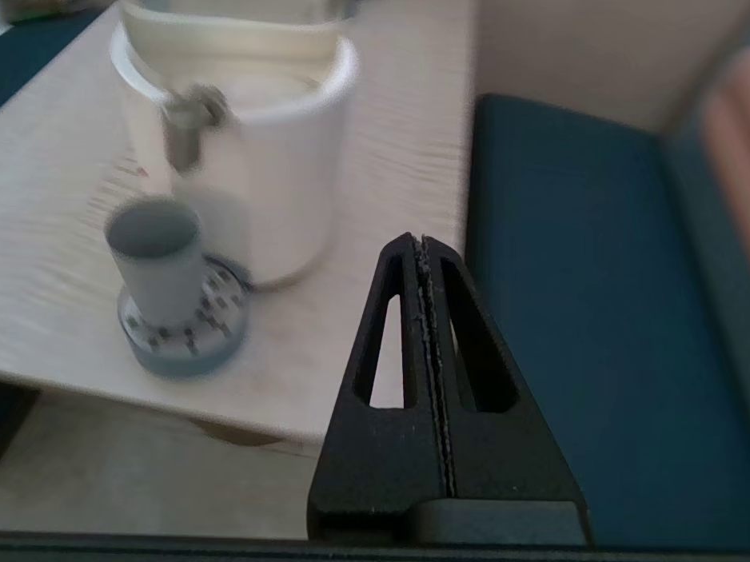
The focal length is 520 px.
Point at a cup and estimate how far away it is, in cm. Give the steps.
Position in the image: (153, 229)
Endpoints: (139, 199), (190, 319)
Apparent span = √((190 - 139)² + (319 - 199)²) = 130 px
True span ≈ 11.8 cm
Depth = focal length × true span / apparent span = 520 × 11.8 / 130 = 47.2 cm
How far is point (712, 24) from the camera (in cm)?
124.0
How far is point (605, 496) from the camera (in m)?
0.751
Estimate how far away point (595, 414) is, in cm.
83.2
